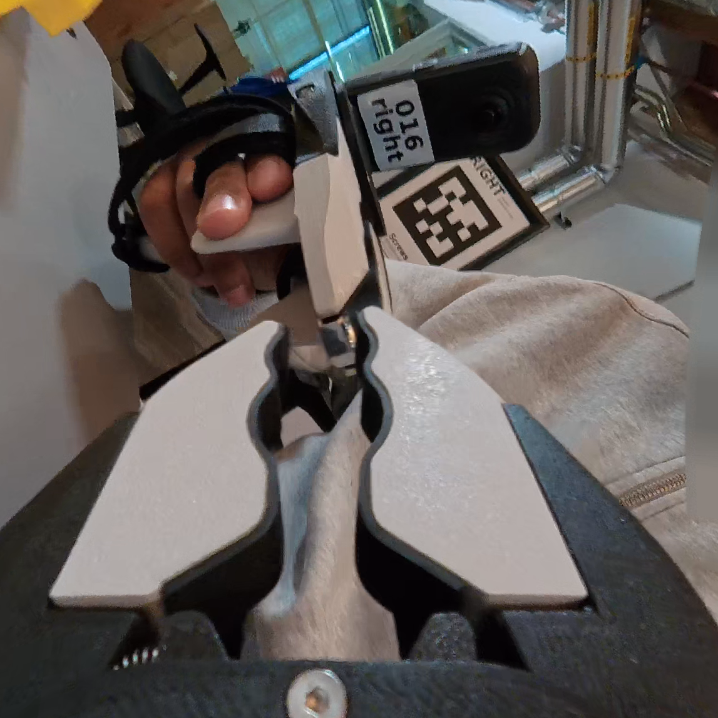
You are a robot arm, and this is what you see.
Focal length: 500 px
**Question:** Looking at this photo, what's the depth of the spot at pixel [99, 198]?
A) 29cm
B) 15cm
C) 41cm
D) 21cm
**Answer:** A)

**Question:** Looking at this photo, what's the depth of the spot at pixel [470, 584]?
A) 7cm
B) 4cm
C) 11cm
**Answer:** A)

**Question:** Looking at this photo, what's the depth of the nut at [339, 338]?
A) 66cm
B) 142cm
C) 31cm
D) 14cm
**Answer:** D)

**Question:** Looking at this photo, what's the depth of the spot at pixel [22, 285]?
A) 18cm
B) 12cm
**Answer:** A)

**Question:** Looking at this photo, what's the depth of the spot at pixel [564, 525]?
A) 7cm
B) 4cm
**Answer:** A)

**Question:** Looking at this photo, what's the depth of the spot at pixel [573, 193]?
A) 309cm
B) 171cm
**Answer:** A)

